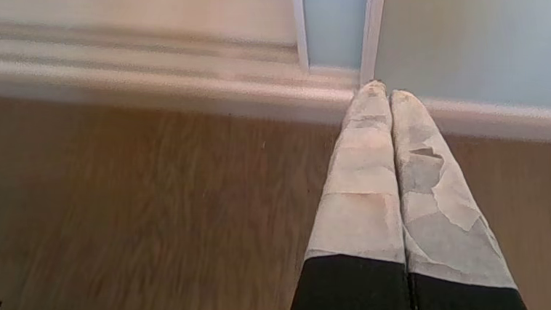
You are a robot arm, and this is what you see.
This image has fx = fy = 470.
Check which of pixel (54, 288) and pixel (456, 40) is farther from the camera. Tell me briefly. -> That's pixel (54, 288).
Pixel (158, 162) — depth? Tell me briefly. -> Approximately 779 mm.
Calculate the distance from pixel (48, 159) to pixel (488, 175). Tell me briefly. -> Somewhere around 699 mm.
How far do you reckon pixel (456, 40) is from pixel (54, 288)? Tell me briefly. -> Close to 648 mm.
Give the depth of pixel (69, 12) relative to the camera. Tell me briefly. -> It's about 821 mm away.
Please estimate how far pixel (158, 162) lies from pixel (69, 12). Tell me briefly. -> About 297 mm, straight-line.
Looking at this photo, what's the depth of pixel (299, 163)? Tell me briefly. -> Pixel (299, 163) sits about 751 mm away.
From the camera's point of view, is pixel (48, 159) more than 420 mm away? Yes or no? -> Yes
